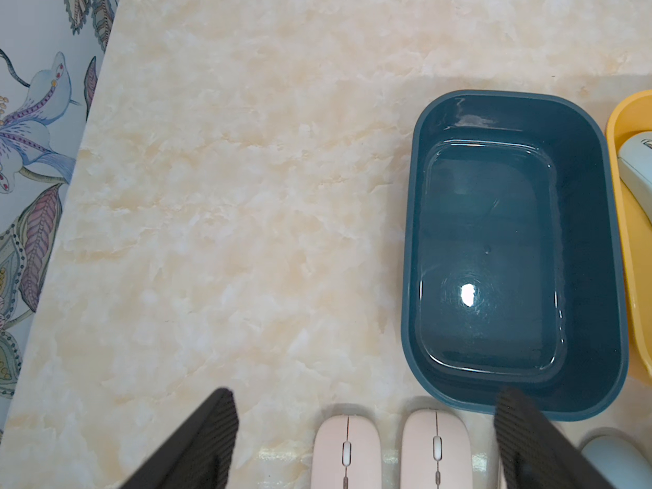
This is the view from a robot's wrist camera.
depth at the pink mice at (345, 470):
28.8cm
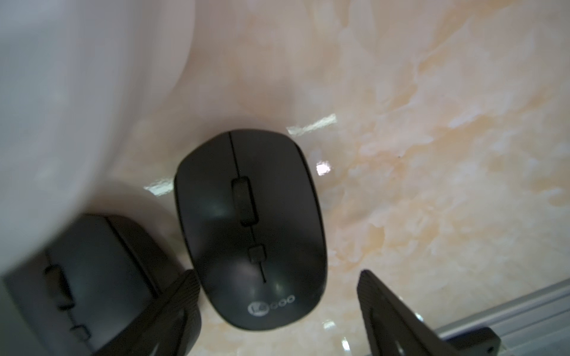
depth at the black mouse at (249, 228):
7.7cm
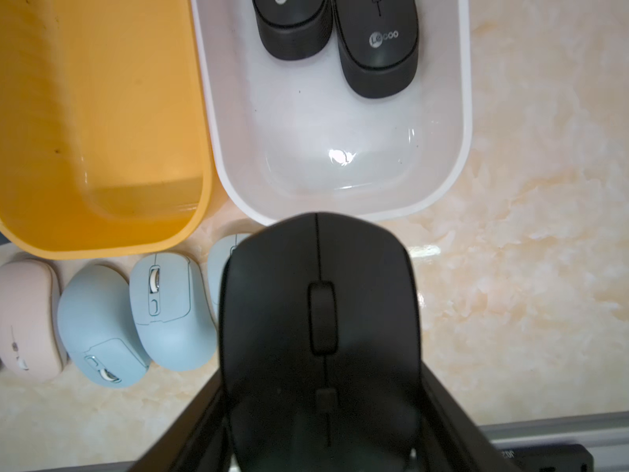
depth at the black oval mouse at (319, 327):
6.9cm
